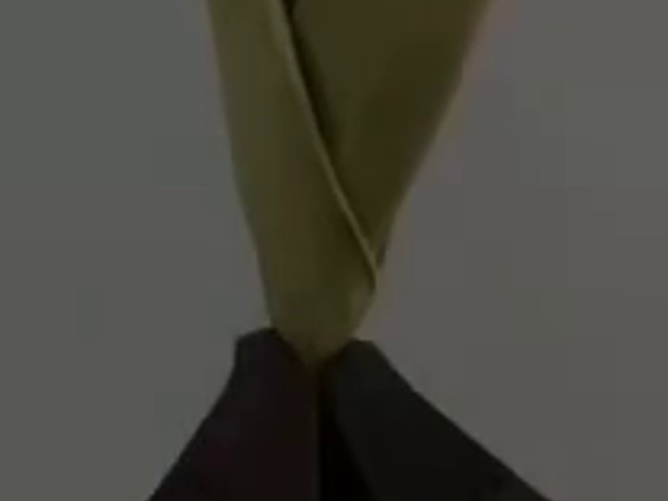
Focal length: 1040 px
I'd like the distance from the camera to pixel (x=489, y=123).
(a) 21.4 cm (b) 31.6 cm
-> a
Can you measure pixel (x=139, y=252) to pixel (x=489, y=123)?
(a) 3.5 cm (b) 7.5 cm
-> b
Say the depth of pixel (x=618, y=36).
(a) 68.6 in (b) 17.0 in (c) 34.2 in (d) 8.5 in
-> d
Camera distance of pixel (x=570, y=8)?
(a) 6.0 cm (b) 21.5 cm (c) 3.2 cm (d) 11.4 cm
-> b
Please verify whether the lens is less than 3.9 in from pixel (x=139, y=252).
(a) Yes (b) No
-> b
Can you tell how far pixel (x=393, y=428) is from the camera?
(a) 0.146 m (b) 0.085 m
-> b
